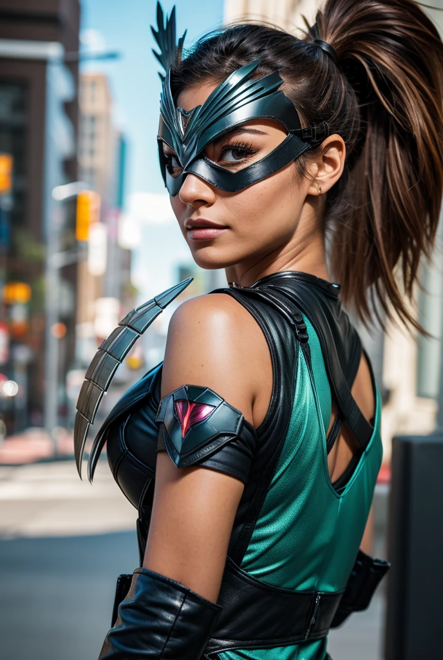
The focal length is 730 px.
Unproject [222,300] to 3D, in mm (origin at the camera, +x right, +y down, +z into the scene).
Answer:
(1, -43, 1062)

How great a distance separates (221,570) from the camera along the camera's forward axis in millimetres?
999

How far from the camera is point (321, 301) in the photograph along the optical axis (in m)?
1.26

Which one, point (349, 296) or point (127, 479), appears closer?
point (127, 479)

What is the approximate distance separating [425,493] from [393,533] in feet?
0.70

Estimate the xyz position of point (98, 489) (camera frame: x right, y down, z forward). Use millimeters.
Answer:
(-1860, 2404, 10945)

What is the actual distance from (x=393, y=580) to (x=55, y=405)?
15.9m

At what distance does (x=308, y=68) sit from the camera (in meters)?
1.30

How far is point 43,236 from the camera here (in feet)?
133

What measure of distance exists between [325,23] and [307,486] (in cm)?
97

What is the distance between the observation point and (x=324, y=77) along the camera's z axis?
1333 millimetres

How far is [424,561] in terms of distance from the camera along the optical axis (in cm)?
237

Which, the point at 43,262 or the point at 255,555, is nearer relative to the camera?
the point at 255,555

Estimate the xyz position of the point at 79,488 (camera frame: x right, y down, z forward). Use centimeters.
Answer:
(-211, 236, 1080)

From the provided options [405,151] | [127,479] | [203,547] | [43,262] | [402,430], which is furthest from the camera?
[43,262]

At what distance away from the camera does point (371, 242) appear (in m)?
1.62

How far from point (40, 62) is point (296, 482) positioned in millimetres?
43054

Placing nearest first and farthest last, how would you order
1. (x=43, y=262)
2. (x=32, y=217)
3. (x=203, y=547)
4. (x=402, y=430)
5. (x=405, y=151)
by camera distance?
(x=203, y=547) → (x=405, y=151) → (x=402, y=430) → (x=43, y=262) → (x=32, y=217)

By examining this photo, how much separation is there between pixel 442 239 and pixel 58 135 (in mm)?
46379

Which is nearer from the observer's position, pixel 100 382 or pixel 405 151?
pixel 100 382

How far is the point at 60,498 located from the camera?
968cm

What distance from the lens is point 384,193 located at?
61.2 inches

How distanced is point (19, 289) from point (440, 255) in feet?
87.3
